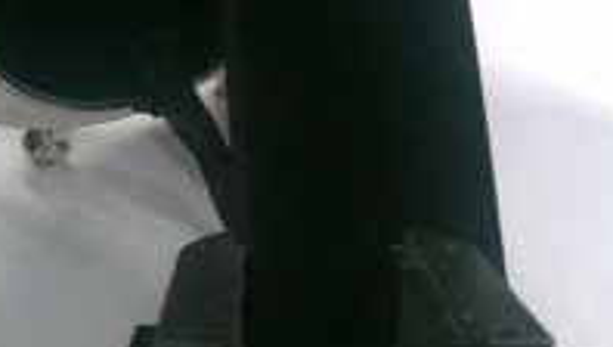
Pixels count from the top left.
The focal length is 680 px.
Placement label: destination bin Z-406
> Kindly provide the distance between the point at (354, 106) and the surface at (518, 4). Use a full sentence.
The point at (354, 106) and the surface at (518, 4) sit about 0.172 m from each other.
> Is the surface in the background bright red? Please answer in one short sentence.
No, the background surface is white or pale grey.
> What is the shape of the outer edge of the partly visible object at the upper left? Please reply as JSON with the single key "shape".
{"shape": "curved"}
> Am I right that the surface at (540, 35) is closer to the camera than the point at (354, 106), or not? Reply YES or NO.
NO
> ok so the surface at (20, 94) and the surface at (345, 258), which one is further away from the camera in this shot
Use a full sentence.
Comparing the surface at (345, 258) and the surface at (20, 94), the more distant object is the surface at (20, 94).
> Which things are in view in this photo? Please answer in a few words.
Gripper fingers, a dark upright object, a partly visible curved object with a pale rim, and a white surface.
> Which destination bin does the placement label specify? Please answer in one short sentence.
The label specifies destination bin Z-406.
